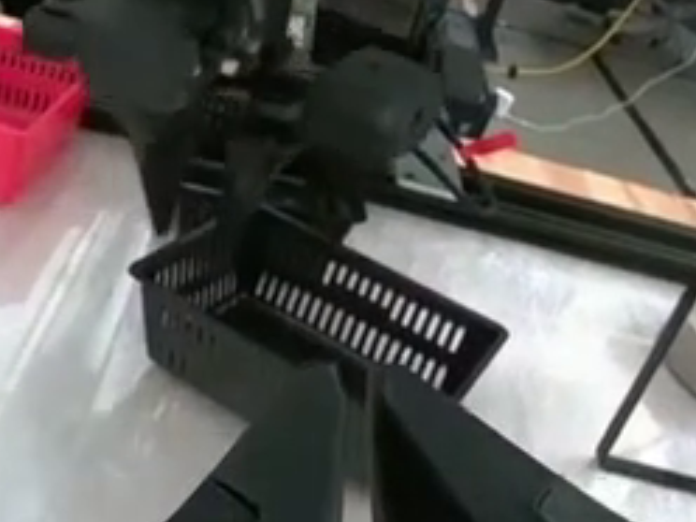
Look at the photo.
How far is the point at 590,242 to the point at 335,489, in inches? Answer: 24.1 inches
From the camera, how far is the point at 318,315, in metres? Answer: 0.482 metres
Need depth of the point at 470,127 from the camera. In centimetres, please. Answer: 69.4 centimetres
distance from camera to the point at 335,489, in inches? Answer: 2.9 inches
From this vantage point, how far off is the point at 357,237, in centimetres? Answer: 59.7 centimetres
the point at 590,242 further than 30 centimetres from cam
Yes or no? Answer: Yes
